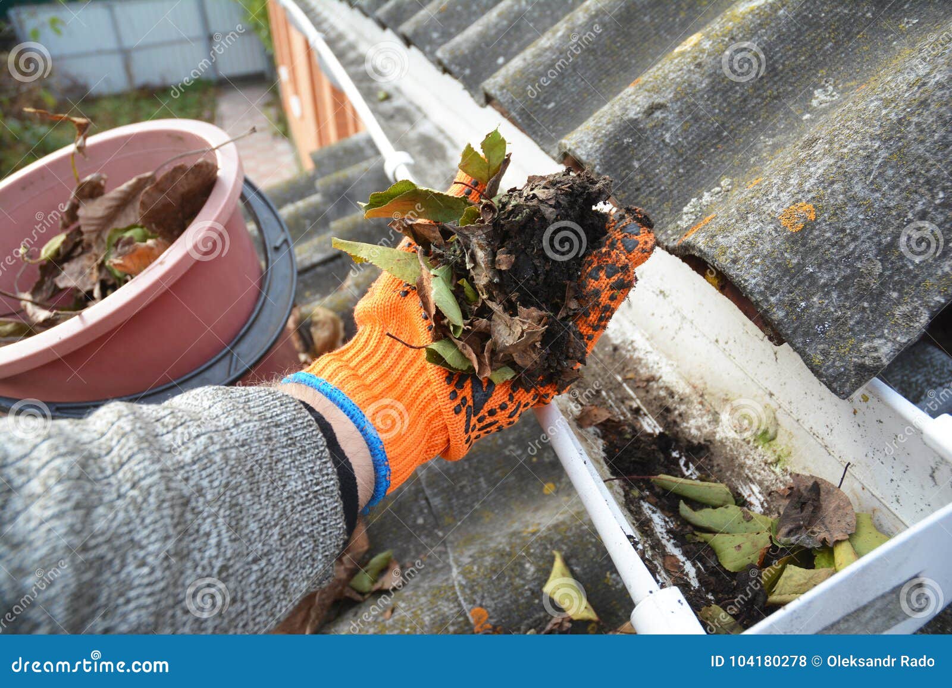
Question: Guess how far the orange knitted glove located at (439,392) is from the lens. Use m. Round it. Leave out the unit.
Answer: 0.38

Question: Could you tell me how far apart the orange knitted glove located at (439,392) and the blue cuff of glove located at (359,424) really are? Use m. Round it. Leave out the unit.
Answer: 0.04

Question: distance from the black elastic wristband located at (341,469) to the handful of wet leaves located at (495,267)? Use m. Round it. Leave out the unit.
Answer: 0.12

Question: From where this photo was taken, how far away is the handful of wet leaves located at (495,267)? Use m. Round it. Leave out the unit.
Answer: 0.36

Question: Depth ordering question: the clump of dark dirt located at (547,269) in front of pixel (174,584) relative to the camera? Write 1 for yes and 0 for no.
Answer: 0

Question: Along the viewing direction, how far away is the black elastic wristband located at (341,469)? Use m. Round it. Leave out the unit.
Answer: 0.36

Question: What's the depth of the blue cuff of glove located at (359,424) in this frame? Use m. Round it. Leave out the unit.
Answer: 0.38

